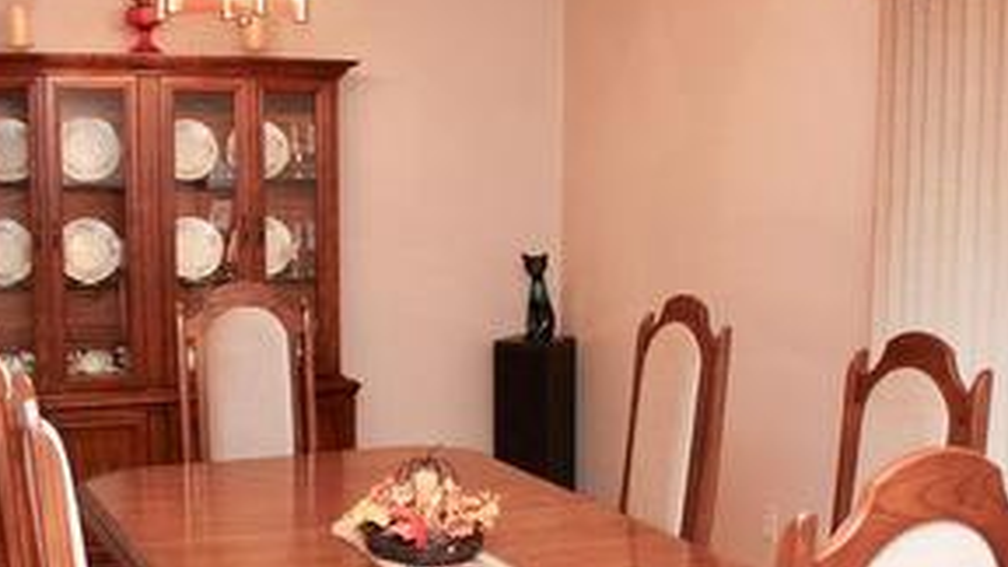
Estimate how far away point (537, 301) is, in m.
6.316
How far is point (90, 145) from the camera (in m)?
5.484
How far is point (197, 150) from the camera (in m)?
5.629
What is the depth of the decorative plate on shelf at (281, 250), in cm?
578.1
